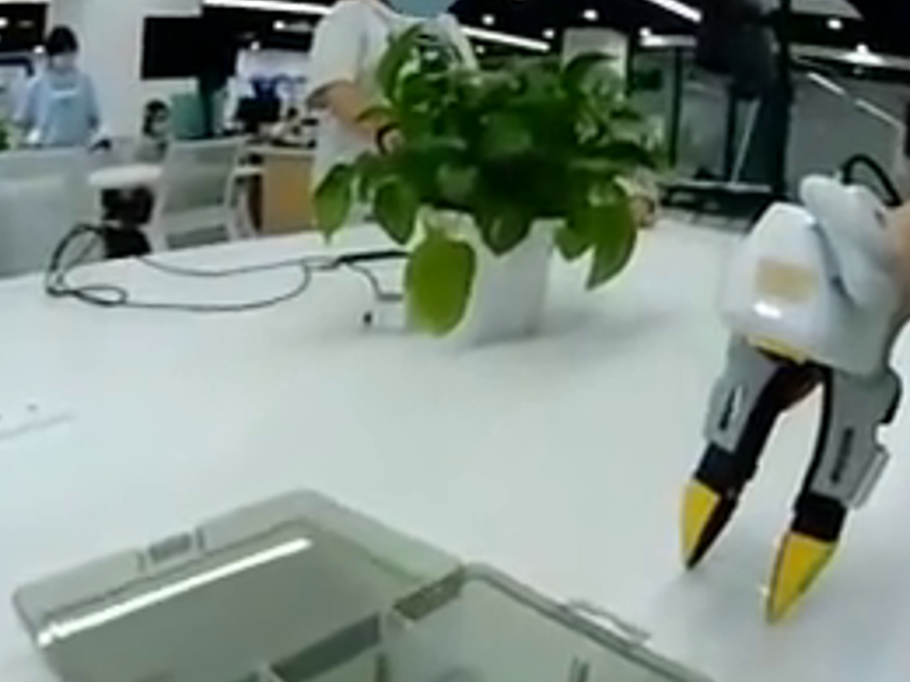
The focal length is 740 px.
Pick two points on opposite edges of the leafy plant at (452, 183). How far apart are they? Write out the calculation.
Actual span ≈ 29.6 cm
Edges: (337, 168), (635, 209)
Apparent span = √((635 − 337)² + (209 − 168)²) = 301 px
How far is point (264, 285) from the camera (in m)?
0.949
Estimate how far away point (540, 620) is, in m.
0.271
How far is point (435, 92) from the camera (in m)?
0.693
